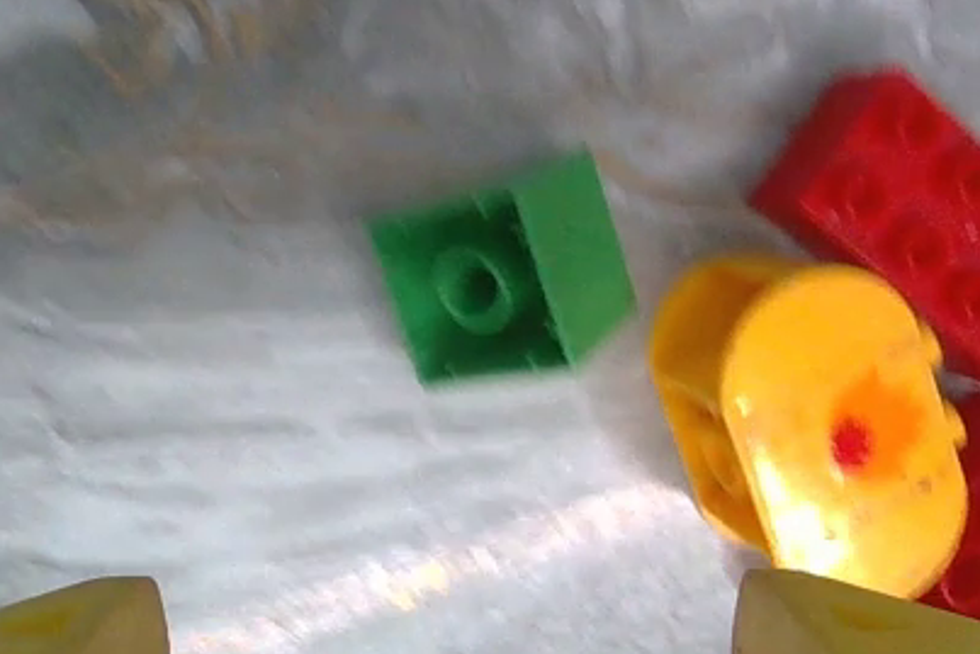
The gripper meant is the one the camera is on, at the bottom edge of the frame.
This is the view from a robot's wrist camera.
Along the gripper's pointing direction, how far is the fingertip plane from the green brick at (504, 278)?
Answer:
3 inches ahead.
